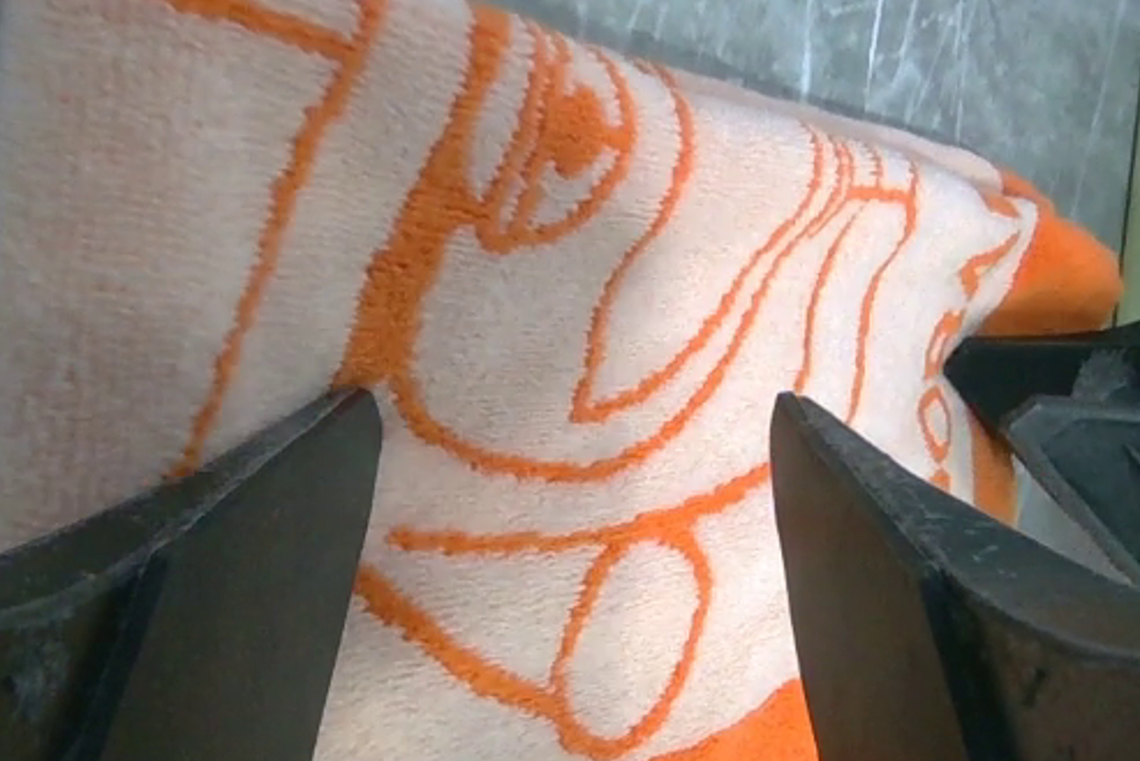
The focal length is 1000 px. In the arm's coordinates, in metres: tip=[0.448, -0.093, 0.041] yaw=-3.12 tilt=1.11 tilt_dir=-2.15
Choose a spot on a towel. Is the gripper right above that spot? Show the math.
Towel: pixel (341, 186)
Going straight down, the gripper lands at: (486, 401)
Offset right in the image ≈ -0.031 m
Offset up in the image ≈ 0.033 m
Image right, in the arm's axes = (cos(yaw), sin(yaw)) = (cos(-3.12), sin(-3.12)) = (-1.000, -0.022)
Image up, in the arm's axes = (-sin(yaw), cos(yaw)) = (0.022, -1.000)
Move = offset right × image right + offset up × image up = -0.031 × (-1.000, -0.022) + 0.033 × (0.022, -1.000) = (0.032, -0.032) m
New position = tip + move = (0.448, -0.093) + (0.032, -0.032) = (0.480, -0.125) m
Length of the move = √(0.032² + (-0.032)²) = 0.045 m
Lined up (within 0.02 m)? 0.045 ≥ 0.02, so no
